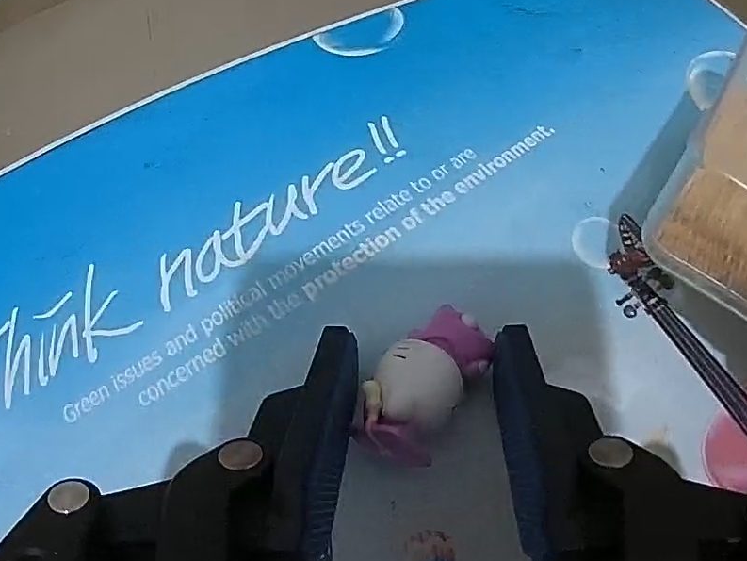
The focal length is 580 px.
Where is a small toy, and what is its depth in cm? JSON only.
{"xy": [414, 391], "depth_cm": 10.7}
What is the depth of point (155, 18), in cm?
111.9
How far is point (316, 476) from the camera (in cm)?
7.8
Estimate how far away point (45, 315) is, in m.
0.136
